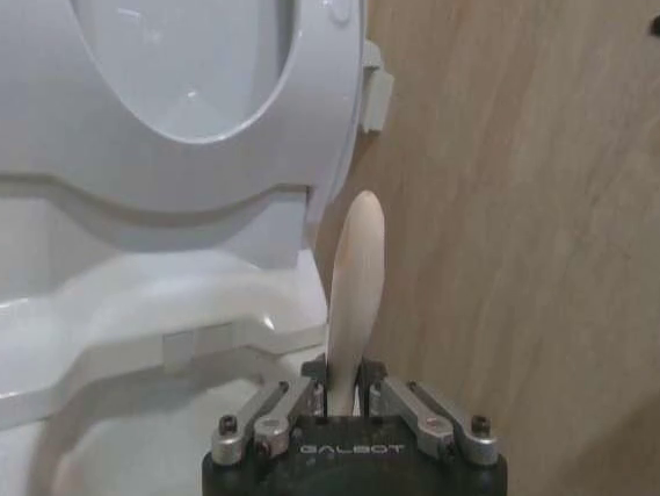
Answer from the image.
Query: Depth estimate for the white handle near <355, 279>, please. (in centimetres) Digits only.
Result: 17.4
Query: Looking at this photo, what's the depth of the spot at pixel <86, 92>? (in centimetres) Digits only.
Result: 29.7
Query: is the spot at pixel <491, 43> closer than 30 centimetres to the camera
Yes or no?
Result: No
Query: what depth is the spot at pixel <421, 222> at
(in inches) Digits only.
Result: 30.1
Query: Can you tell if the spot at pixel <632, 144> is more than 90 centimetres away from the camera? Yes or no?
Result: No
